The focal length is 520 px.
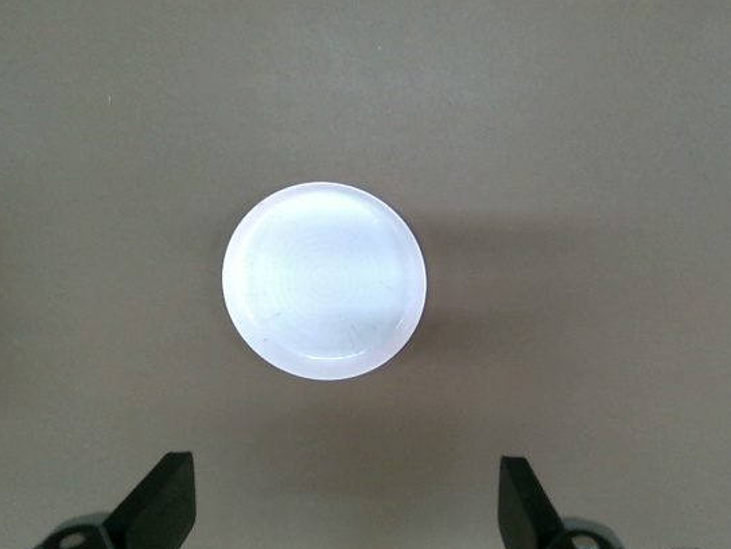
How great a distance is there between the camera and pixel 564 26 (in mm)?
433

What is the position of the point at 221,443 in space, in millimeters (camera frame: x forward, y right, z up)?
(540, -148, -175)

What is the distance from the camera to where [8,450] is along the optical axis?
55.6cm

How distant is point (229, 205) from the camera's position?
0.48 meters

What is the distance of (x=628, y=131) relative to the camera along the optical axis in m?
0.45

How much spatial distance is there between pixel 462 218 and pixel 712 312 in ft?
0.84

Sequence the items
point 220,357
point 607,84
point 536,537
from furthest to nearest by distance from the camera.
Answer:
point 220,357
point 607,84
point 536,537

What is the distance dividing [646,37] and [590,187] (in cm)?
13.2

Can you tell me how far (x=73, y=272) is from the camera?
0.51 m

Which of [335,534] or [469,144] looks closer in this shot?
[469,144]

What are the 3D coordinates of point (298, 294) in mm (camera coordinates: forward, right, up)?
(497, -63, -19)

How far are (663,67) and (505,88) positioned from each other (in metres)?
0.14

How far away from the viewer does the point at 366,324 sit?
50.0 cm

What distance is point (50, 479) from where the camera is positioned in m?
0.56

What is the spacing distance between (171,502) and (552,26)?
452mm

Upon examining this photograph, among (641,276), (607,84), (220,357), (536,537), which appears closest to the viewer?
(536,537)

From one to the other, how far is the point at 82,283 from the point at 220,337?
14.1 cm

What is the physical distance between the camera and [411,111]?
1.496 feet

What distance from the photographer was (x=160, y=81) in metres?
0.46

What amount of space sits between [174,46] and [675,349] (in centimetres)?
53.8

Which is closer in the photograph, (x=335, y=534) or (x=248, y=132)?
(x=248, y=132)

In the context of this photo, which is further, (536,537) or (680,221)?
(680,221)

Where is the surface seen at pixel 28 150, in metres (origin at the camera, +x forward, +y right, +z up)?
(0.484, -0.307, 0.114)
